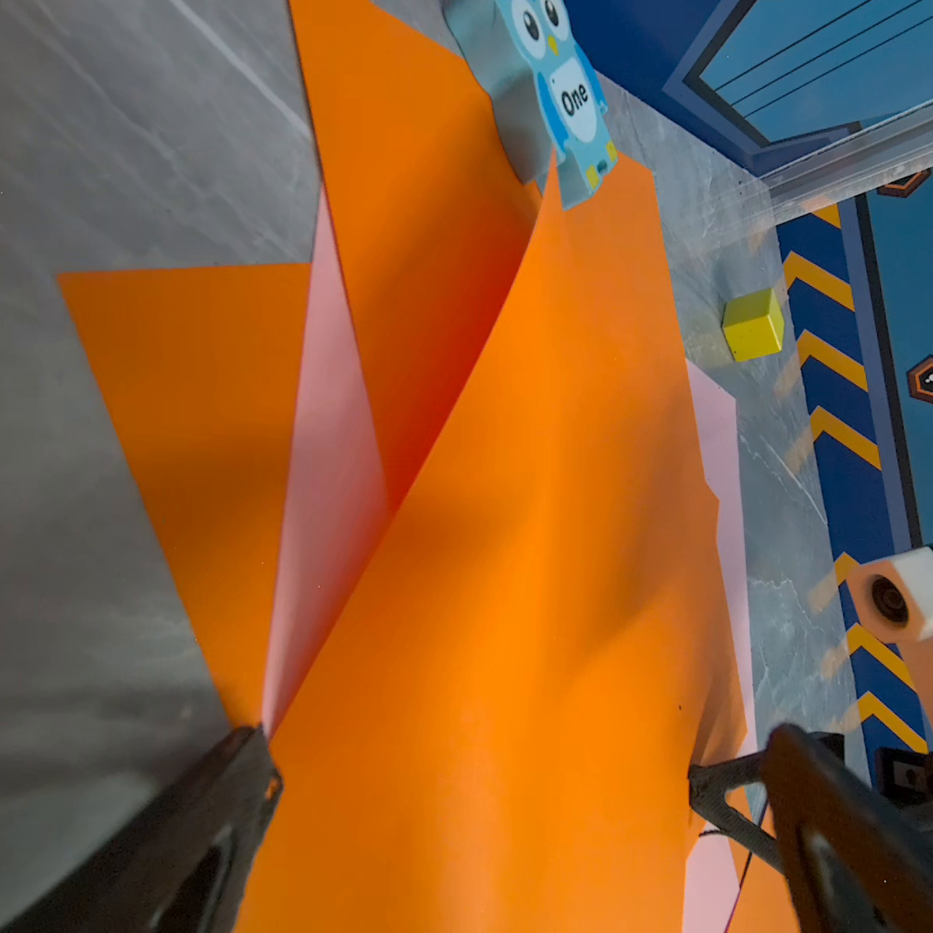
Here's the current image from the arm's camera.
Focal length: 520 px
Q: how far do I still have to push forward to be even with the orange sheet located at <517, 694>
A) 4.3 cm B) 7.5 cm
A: A
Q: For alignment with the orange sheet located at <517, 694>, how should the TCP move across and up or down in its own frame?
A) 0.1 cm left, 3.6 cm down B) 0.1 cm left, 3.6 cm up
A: A
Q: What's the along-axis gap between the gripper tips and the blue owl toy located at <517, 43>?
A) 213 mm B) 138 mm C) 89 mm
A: B
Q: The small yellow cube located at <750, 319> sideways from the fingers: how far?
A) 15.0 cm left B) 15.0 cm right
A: B
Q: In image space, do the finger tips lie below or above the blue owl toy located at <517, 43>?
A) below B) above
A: A
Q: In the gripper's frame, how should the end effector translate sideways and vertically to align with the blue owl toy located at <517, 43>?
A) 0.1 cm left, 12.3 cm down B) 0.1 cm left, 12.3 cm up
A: B
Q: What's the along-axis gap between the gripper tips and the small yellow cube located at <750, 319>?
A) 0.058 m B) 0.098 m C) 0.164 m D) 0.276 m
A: D
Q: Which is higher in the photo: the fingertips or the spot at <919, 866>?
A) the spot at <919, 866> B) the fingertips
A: B
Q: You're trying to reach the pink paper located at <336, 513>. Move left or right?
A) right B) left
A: B
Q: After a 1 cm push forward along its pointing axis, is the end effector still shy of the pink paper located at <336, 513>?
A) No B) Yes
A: B
